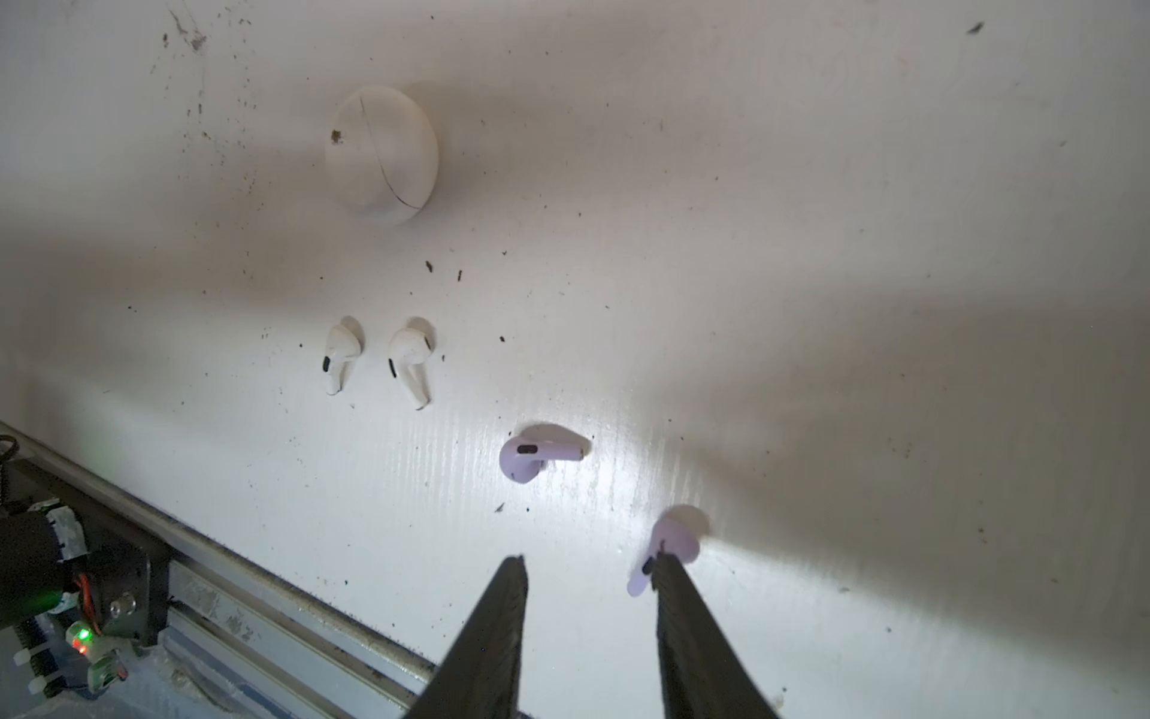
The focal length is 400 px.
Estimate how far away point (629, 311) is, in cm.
14.4
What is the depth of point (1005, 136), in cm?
10.7
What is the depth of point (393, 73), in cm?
17.5
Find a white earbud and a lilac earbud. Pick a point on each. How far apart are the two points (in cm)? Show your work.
White earbud: at (409, 348), depth ≈ 16.5 cm
Lilac earbud: at (524, 453), depth ≈ 14.6 cm
Gap in the image plane ≈ 6.2 cm
Depth gap = 16.5 - 14.6 = 1.9 cm
Straight-line distance = √(gap in the image plane² + depth gap²) = √(6.2² + 1.9²) = 6.5 cm
